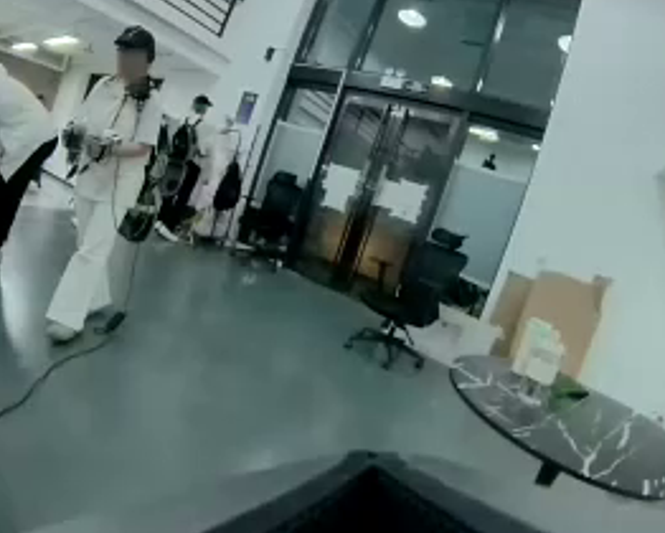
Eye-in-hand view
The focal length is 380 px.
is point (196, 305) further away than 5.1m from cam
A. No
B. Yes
A
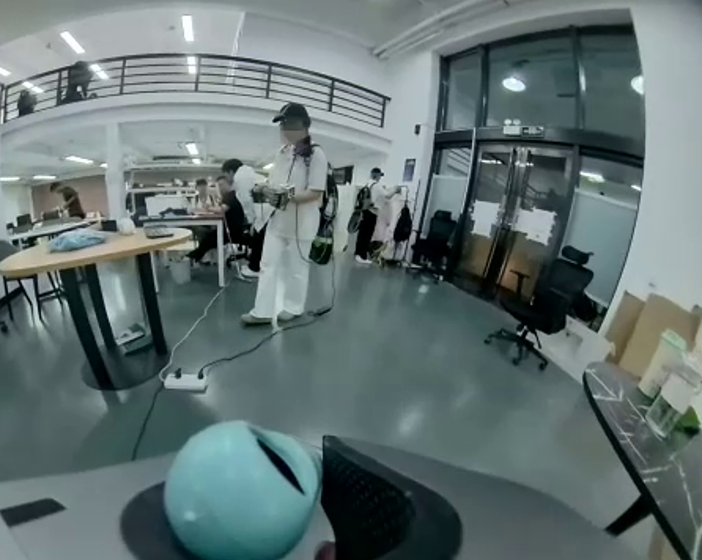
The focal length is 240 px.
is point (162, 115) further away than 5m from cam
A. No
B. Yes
A
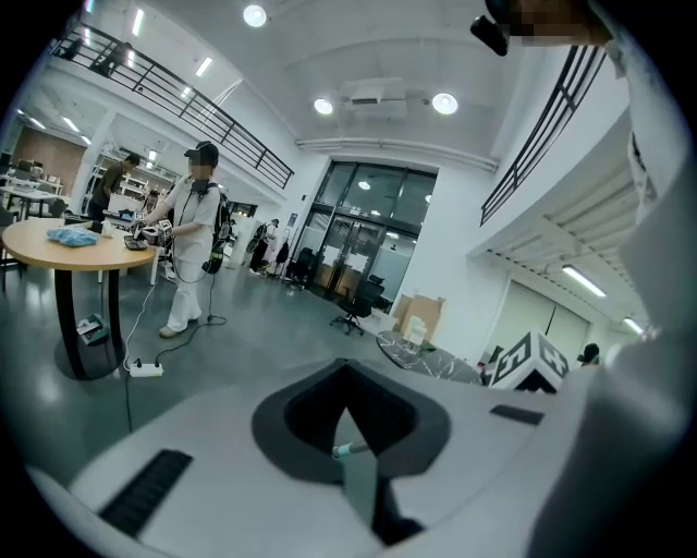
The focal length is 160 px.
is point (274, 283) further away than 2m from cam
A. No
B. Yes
B
